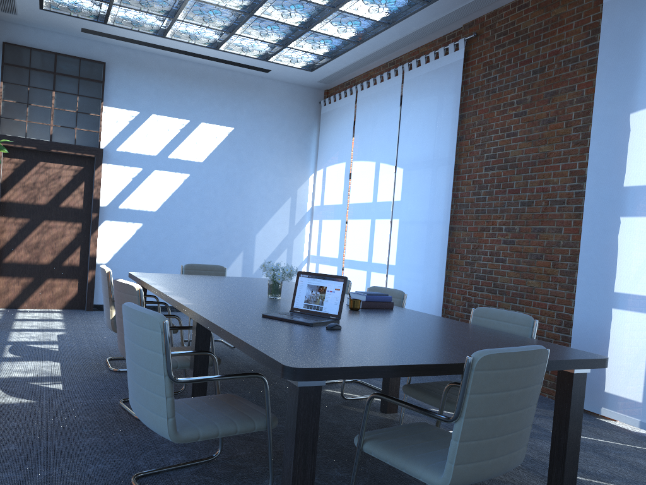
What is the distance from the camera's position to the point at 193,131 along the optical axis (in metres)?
8.99

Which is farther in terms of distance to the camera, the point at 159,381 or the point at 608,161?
the point at 608,161

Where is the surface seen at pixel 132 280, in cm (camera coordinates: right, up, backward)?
(-297, -25, -871)

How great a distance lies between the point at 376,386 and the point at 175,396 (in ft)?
6.06

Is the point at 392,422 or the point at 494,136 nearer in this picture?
the point at 392,422

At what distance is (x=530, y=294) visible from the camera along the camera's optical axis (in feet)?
18.1

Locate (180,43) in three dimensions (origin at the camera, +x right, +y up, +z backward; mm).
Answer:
(-2059, 3194, -8090)

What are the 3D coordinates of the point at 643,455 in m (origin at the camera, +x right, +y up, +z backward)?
(2.20, -1.31, -3.85)

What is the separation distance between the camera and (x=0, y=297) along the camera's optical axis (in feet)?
26.2

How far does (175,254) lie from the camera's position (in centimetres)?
899

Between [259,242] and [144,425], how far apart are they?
612cm

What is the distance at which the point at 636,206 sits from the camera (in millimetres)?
4493

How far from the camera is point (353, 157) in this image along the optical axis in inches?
343

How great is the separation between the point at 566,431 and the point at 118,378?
3539 mm

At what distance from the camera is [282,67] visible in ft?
28.9

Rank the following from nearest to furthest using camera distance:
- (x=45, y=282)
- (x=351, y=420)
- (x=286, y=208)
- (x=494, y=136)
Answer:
(x=351, y=420) → (x=494, y=136) → (x=45, y=282) → (x=286, y=208)

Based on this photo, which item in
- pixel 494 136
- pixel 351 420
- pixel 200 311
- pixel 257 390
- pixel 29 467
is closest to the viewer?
pixel 29 467

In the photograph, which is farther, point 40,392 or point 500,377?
point 40,392

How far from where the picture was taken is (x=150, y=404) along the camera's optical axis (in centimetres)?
252

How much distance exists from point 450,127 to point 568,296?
2558mm

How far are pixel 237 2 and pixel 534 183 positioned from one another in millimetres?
3967

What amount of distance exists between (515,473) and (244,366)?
2.96 m

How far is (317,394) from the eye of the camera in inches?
86.8
